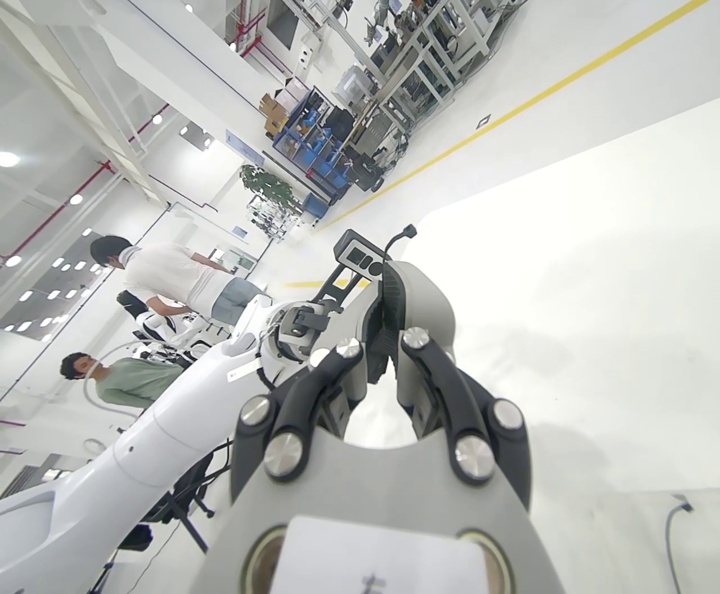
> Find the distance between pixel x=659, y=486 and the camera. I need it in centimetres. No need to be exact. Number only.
17
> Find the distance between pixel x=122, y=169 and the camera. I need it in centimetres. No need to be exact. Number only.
547
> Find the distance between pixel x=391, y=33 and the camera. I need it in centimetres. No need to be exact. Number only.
345
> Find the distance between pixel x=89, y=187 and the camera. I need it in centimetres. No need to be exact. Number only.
531
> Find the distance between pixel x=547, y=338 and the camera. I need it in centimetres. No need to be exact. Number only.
28
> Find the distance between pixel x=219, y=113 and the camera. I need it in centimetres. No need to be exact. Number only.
413
